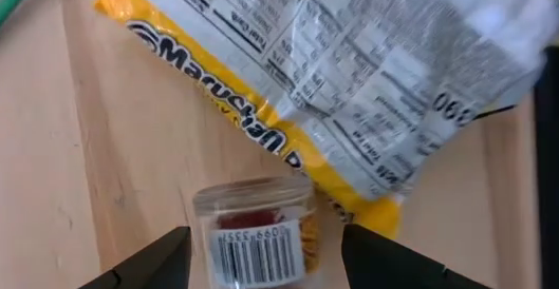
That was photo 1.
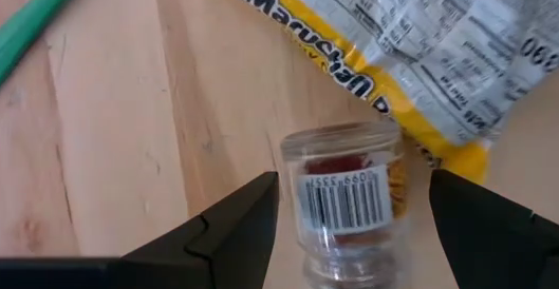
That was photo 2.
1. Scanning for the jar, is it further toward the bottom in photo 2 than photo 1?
no
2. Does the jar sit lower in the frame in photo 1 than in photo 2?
yes
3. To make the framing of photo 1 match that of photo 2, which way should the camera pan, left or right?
left
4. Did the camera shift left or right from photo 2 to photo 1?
right
